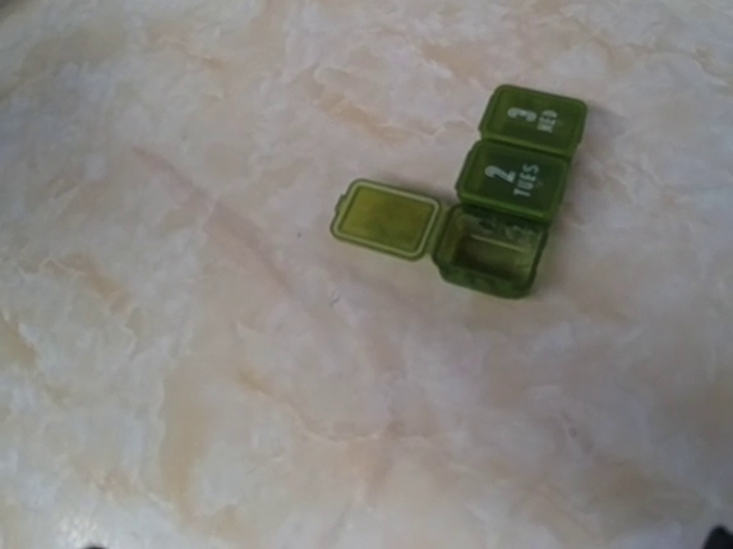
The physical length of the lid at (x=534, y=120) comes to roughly 4.1 centimetres.
